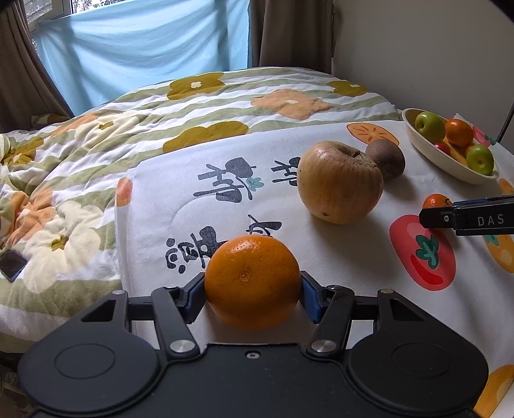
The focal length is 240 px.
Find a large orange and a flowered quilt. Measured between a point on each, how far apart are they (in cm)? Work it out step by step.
Large orange: pixel (252, 281), depth ≈ 12.0 cm
Flowered quilt: pixel (96, 154), depth ≈ 66.0 cm
Difference in the image plane ≈ 59.1 cm
Depth difference = 66.0 - 12.0 = 54.0 cm
Distance = √(difference in the image plane² + depth difference²) = √(59.1² + 54.0²) = 80.1 cm
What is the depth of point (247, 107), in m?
0.784
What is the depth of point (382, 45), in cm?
86.2
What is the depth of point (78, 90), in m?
1.015
